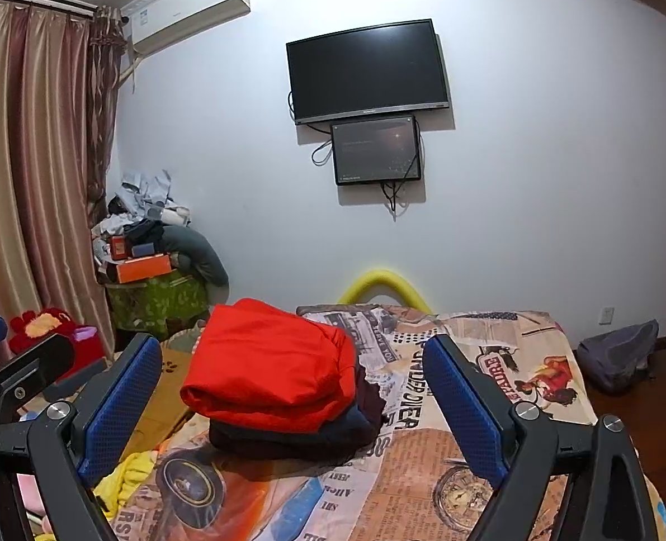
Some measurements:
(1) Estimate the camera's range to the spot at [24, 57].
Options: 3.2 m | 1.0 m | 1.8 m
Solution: 1.0 m
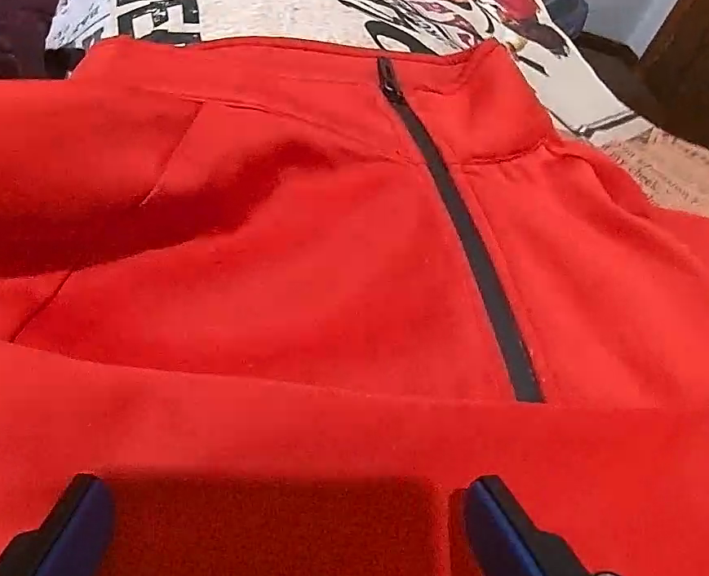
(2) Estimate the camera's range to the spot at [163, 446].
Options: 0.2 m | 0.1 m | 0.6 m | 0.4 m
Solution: 0.1 m
